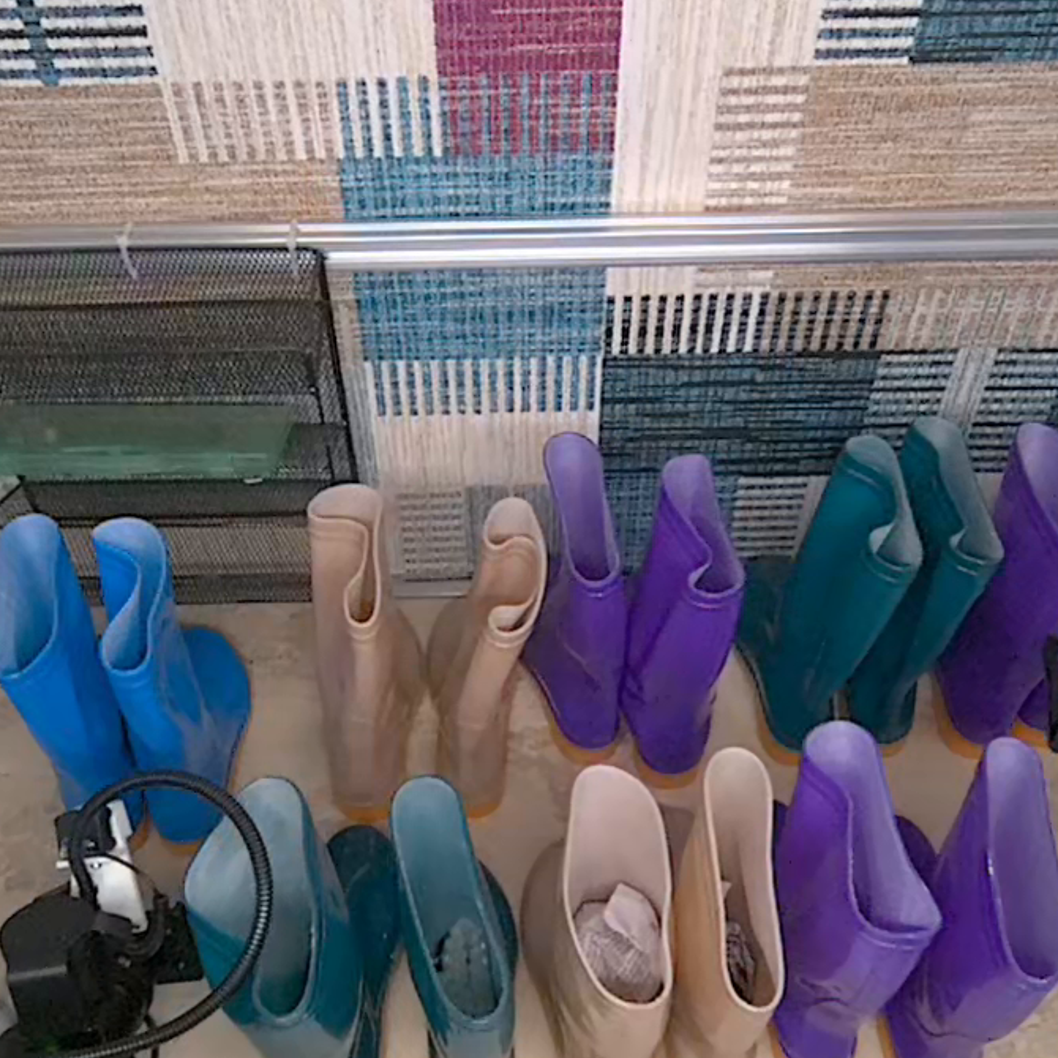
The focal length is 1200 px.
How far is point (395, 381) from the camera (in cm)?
109.2
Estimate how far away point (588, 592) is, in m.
0.871
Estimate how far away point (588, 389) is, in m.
1.102
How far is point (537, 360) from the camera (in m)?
1.074
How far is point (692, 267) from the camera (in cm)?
100.5
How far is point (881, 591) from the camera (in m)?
0.899
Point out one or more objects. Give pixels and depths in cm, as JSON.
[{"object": "black wire mesh shelf", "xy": [202, 397], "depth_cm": 109.6}, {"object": "green tray on shelf", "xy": [22, 441], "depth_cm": 99.7}]
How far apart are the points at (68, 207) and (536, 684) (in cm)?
55.7
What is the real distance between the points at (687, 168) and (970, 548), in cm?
36.8
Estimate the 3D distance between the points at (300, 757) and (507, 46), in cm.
59.6
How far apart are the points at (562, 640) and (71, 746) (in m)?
0.387
